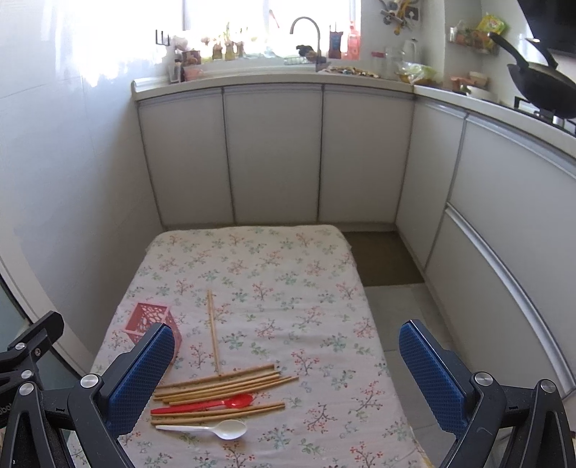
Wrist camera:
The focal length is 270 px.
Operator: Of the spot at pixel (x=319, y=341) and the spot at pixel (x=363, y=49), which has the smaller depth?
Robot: Out of the spot at pixel (x=319, y=341) and the spot at pixel (x=363, y=49), closest to the camera is the spot at pixel (x=319, y=341).
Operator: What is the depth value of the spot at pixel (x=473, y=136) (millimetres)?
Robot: The camera sees the spot at pixel (x=473, y=136) at a depth of 602 mm.
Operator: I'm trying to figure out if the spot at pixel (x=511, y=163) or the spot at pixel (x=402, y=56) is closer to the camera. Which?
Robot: Comparing the spot at pixel (x=511, y=163) with the spot at pixel (x=402, y=56), the nearer to the camera is the spot at pixel (x=511, y=163).
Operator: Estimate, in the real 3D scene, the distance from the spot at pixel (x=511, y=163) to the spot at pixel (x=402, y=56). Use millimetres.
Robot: Between the spot at pixel (x=511, y=163) and the spot at pixel (x=402, y=56), the distance is 1030 mm.
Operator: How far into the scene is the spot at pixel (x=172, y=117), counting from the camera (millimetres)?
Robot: Measured from the camera, the spot at pixel (x=172, y=117) is 955 mm away.
